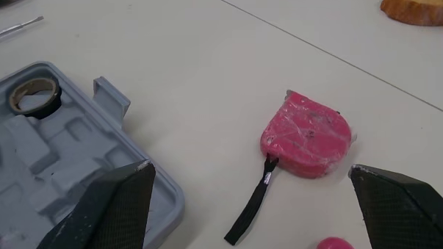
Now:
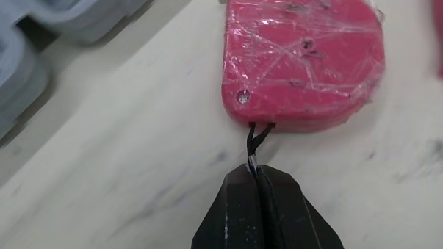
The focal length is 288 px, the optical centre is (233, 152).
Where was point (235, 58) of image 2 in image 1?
moved
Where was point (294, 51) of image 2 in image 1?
moved
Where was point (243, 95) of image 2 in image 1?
moved
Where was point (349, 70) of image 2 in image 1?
moved
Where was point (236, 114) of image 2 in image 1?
moved
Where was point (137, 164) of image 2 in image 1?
out of view
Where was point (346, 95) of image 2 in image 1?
moved
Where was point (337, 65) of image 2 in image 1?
moved
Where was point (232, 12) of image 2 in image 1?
moved
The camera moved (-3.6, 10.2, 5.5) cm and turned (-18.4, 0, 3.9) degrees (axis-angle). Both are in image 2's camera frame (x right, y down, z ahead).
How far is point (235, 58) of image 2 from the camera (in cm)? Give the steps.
In image 1: it moved, so can't triangulate
Depth ≈ 10.0 cm
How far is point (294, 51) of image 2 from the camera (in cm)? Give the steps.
In image 1: it moved, so can't triangulate
Depth ≈ 9.9 cm
